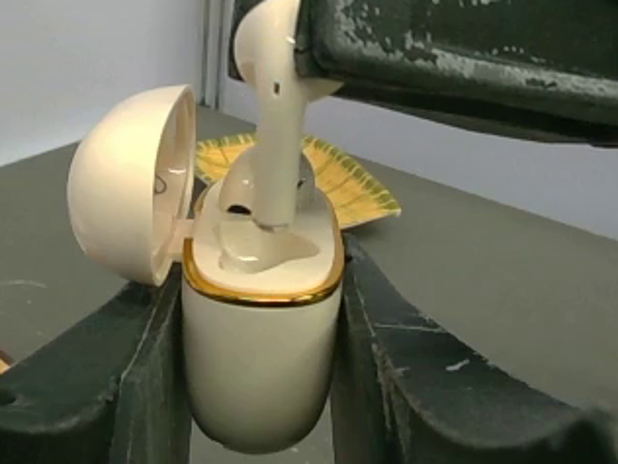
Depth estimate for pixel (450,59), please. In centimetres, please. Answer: 9.7
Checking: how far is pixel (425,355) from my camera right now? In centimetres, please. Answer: 9.3
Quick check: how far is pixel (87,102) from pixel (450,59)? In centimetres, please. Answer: 85.8
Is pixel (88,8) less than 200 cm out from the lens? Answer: yes
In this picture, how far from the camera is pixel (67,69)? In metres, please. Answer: 0.852
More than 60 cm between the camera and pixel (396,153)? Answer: yes
